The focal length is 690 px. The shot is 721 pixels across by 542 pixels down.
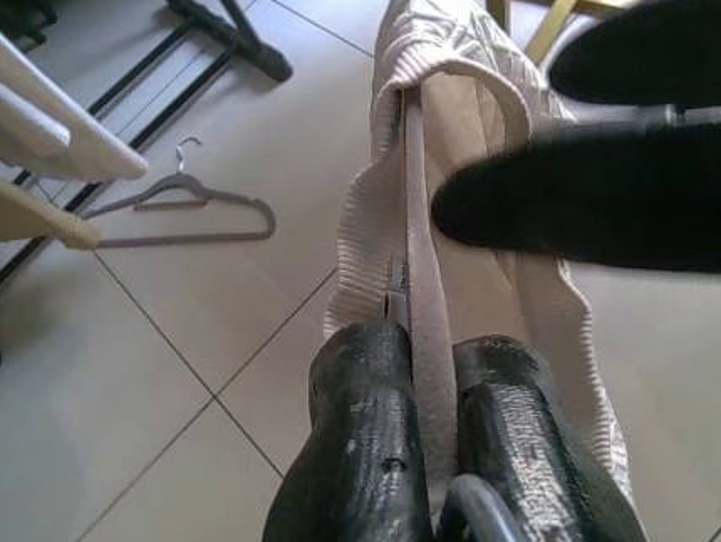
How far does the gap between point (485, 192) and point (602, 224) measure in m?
0.02

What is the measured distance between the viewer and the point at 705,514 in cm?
73.3

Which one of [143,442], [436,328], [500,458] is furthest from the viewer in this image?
[143,442]

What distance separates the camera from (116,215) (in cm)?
114.7

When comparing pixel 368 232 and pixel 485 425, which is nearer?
pixel 485 425

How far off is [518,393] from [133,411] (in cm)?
98.4

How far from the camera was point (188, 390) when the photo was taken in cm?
96.3

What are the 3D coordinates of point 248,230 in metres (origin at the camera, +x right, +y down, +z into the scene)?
(-0.169, -0.061, 1.041)

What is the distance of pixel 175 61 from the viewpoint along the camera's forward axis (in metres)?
1.27

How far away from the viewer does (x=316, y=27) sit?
3.899 ft

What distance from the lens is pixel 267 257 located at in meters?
1.01

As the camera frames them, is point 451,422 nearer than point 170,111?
Yes

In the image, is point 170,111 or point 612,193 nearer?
point 612,193

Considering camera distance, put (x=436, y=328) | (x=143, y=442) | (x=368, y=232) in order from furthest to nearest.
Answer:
(x=143, y=442) > (x=368, y=232) > (x=436, y=328)

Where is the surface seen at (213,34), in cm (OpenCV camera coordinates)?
(-26.6, -42.9, 123.5)

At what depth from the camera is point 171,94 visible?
4.036 feet

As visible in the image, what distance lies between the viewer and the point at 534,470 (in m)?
0.06

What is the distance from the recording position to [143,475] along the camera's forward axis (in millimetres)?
937

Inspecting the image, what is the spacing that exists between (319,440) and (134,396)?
985 mm

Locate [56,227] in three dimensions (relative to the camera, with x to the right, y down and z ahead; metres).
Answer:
(-0.416, -0.059, 0.936)

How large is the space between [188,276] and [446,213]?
3.120 feet

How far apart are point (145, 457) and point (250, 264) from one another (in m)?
0.31

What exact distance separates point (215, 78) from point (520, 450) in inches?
48.84
